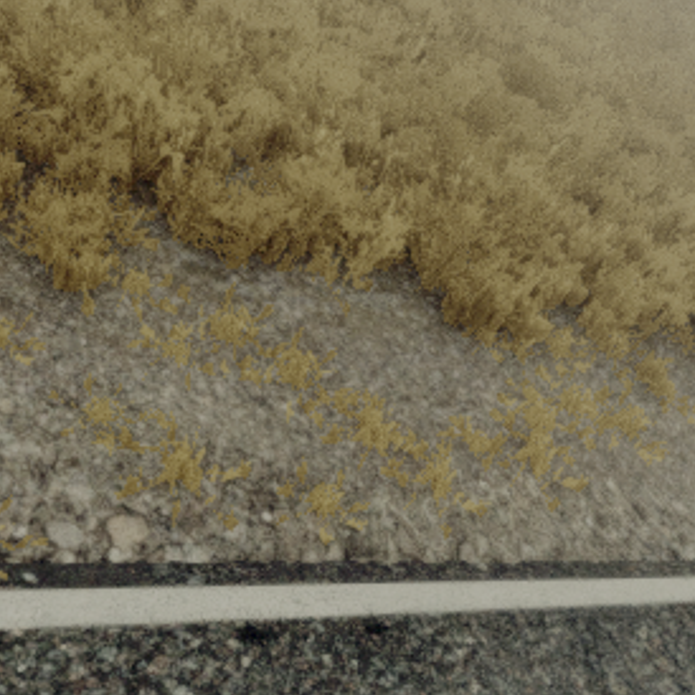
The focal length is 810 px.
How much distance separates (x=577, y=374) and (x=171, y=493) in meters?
3.45

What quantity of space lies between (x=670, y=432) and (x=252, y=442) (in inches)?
137

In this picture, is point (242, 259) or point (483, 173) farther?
point (483, 173)

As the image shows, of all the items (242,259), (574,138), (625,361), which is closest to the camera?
(242,259)

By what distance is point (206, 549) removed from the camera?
369cm

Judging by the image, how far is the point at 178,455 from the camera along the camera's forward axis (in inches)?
150

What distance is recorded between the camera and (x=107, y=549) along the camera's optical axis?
348 centimetres

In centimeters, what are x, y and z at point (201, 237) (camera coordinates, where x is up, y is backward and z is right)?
(65, -505, -88)

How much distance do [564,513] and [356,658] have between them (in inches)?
77.4

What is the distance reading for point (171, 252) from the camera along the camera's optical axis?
502 centimetres

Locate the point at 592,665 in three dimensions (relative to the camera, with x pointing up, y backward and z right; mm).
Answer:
(-1622, -3969, 1246)

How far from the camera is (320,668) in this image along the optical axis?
3360 mm

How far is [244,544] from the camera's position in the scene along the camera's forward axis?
3.79 metres

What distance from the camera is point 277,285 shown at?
17.2ft

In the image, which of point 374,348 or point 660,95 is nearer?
point 374,348

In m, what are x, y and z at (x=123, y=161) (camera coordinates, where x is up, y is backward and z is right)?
(1.03, -4.70, -1.25)

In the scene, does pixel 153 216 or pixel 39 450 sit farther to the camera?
pixel 153 216

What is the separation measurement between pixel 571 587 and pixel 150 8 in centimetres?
494

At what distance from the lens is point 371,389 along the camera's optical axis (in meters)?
4.96

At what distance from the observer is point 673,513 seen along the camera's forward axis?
17.6 feet

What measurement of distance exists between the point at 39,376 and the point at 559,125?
255 inches

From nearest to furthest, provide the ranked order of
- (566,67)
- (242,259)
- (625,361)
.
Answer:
1. (242,259)
2. (625,361)
3. (566,67)

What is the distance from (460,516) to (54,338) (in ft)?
7.77
